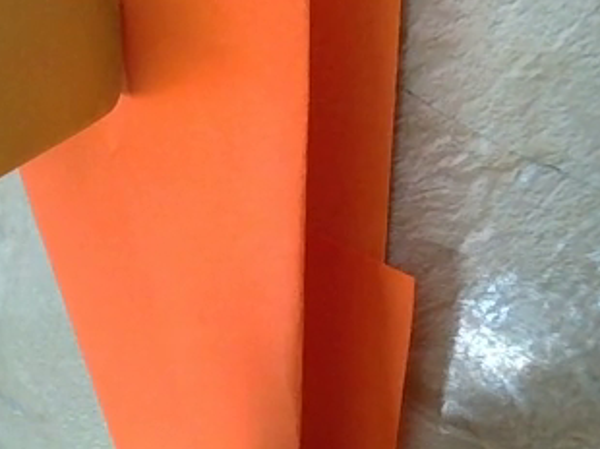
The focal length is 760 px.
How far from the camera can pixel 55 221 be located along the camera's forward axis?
137 mm

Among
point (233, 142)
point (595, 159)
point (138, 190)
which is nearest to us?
point (595, 159)

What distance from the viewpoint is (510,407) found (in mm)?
73

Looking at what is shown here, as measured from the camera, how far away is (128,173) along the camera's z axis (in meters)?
0.112

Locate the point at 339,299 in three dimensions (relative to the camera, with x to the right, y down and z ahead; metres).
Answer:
(0.004, 0.008, 0.085)

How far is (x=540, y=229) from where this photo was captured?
0.226 feet

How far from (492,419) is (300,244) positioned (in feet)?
0.089

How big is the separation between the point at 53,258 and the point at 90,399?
27mm

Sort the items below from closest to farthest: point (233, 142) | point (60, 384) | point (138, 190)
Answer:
point (233, 142) < point (138, 190) < point (60, 384)

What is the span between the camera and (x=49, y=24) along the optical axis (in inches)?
2.99

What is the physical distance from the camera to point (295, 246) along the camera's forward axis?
85mm

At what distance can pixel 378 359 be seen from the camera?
3.26 inches

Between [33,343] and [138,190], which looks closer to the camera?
[138,190]

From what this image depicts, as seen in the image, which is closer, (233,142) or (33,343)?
(233,142)

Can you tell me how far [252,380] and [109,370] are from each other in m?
0.046

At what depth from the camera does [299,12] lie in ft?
0.261

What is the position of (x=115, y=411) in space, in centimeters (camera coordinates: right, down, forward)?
(-3.2, 3.3, 13.0)

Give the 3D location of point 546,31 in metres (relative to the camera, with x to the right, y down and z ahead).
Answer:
(0.021, -0.016, 0.067)

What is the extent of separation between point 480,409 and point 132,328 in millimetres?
64

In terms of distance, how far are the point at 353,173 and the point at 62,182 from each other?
69 millimetres

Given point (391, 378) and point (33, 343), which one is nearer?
point (391, 378)

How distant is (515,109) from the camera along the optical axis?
0.070 meters
